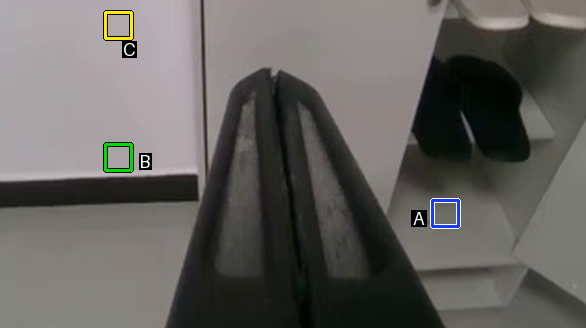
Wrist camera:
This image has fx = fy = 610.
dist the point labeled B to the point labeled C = 28.9 cm
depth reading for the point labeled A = 106.1 cm
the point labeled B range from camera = 109.7 cm
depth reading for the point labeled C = 89.5 cm
